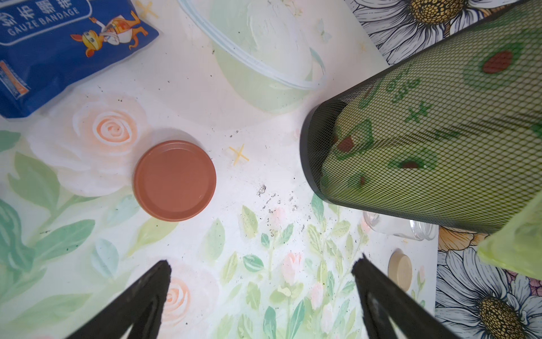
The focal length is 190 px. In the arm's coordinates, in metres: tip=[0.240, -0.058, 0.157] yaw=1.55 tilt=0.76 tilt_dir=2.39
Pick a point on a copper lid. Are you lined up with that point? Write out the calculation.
Copper lid: pixel (175, 179)
Spot straight below the gripper: (196, 219)
Error right in the image: about -0.026 m
Error up in the image: about 0.043 m
Image right, in the arm's axes = (cos(yaw), sin(yaw)) = (cos(1.55), sin(1.55)) = (0.021, 1.000)
Image up, in the arm's axes = (-sin(yaw), cos(yaw)) = (-1.000, 0.021)
Move = error right * image right + error up * image up = -0.026 * (0.021, 1.000) + 0.043 * (-1.000, 0.021) = (-0.044, -0.025) m
Target = tip + move = (0.240, -0.058) + (-0.044, -0.025) = (0.196, -0.083) m
Length of the move = sqrt((-0.044)^2 + (-0.025)^2) = 0.051 m
Lined up (within 0.02 m)? 0.051 >= 0.02, so no
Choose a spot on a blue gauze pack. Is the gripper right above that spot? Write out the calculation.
Blue gauze pack: pixel (58, 44)
Spot straight below the gripper: (196, 219)
Error right in the image: about -0.113 m
Error up in the image: about 0.141 m
Image right, in the arm's axes = (cos(yaw), sin(yaw)) = (cos(1.55), sin(1.55)) = (0.021, 1.000)
Image up, in the arm's axes = (-sin(yaw), cos(yaw)) = (-1.000, 0.021)
Move = error right * image right + error up * image up = -0.113 * (0.021, 1.000) + 0.141 * (-1.000, 0.021) = (-0.143, -0.110) m
Target = tip + move = (0.240, -0.058) + (-0.143, -0.110) = (0.097, -0.168) m
Length of the move = sqrt((-0.143)^2 + (-0.110)^2) = 0.180 m
Lined up (within 0.02 m)? 0.180 >= 0.02, so no
